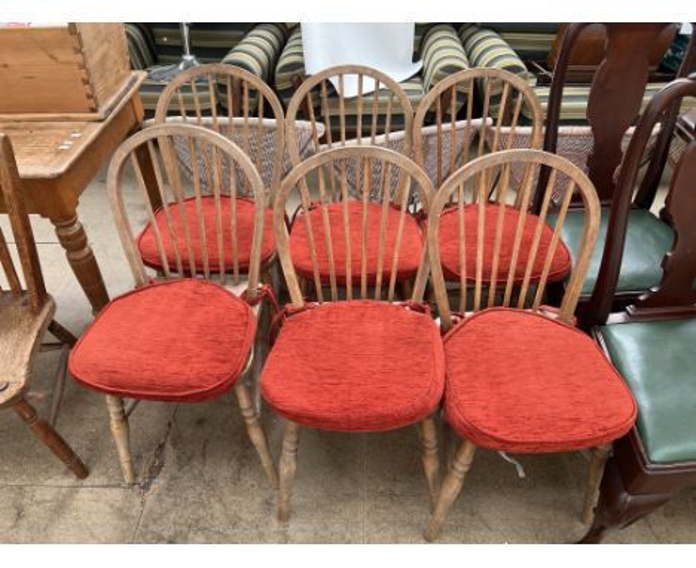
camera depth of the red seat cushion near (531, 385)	1.60 m
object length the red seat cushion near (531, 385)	0.43 m
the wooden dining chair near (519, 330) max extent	0.83 m
